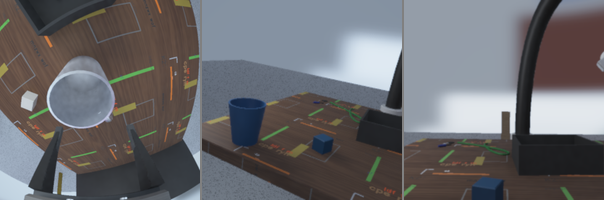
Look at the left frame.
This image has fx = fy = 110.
side-to-side offset of the cube @ (29, 100) from fingertips
I need it in inches. Return JSON. Count right as positive.
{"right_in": -6}
Euclidean distance, fingertips → the mug @ (81, 94)? I need it in inches. Return JSON.
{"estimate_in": 5}
Estimate how far from the lens the cube @ (29, 100) is. I need it in inches. Return JSON.
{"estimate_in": 8}
